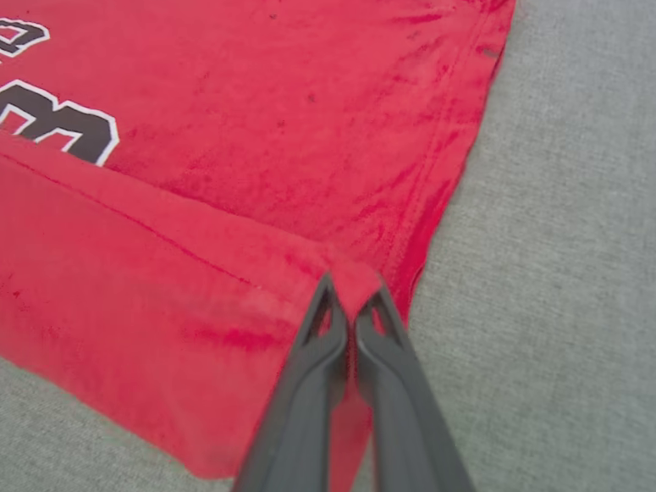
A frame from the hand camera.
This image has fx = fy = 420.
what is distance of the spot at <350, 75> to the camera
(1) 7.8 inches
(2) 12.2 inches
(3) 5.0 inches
(1) 7.8 inches

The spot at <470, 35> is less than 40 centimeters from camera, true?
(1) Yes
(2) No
(1) Yes

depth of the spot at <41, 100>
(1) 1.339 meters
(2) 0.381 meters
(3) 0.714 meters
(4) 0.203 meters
(4) 0.203 meters

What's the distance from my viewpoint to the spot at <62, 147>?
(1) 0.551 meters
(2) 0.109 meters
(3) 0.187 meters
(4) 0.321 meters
(3) 0.187 meters

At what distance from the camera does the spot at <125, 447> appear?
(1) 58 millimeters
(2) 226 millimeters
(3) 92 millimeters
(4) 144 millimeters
(4) 144 millimeters

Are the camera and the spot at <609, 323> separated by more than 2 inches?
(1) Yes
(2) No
(1) Yes

